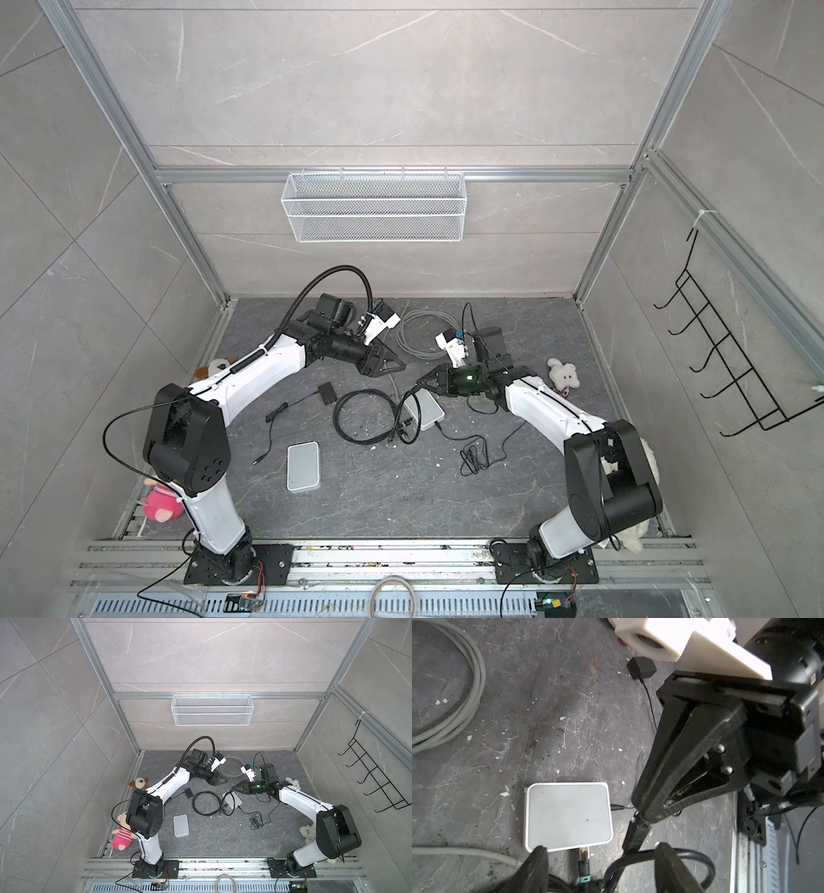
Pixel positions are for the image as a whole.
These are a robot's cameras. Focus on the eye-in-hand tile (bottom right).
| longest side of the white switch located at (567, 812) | 11 centimeters |
